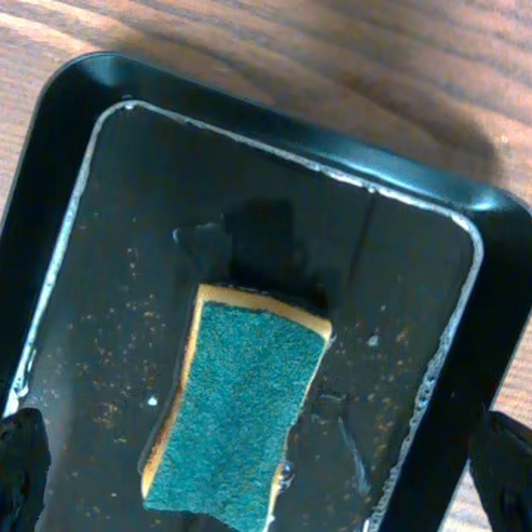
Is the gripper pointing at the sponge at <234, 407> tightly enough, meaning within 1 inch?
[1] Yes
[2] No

[2]

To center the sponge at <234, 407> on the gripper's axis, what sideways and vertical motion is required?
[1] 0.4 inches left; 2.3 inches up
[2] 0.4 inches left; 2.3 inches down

[2]

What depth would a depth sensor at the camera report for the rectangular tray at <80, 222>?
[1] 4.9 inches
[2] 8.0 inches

[2]

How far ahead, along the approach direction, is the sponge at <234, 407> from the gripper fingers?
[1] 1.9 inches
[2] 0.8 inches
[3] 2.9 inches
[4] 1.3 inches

[3]

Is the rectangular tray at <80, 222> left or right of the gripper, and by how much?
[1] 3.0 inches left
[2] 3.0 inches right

[1]

